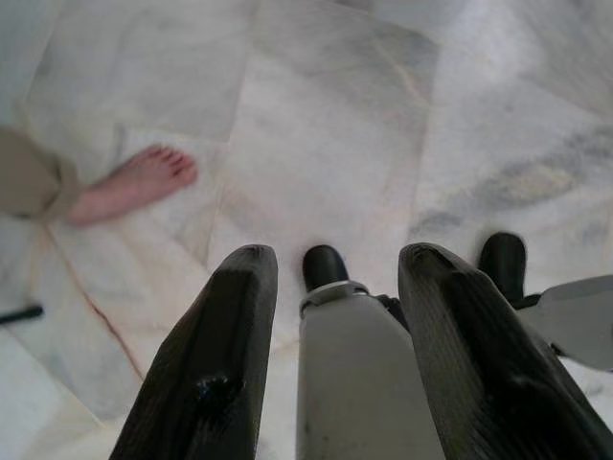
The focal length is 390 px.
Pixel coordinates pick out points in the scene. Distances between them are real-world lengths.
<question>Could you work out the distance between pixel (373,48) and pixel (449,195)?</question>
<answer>29.2 cm</answer>
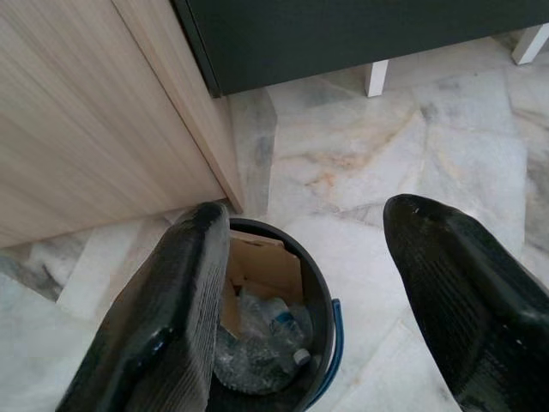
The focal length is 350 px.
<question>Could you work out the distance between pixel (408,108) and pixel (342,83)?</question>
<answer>19.6 cm</answer>
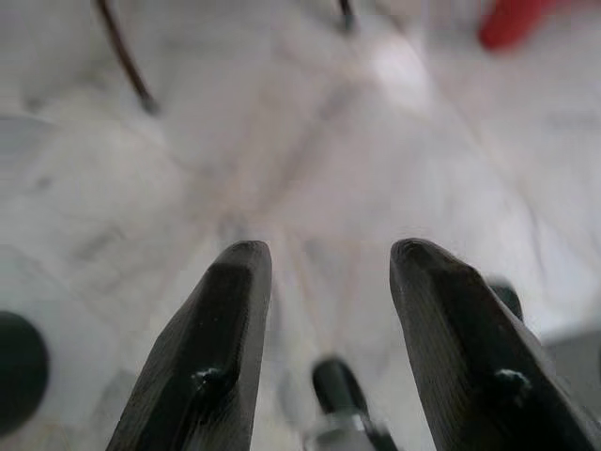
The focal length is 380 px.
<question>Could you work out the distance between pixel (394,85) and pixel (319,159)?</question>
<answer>23.1 cm</answer>
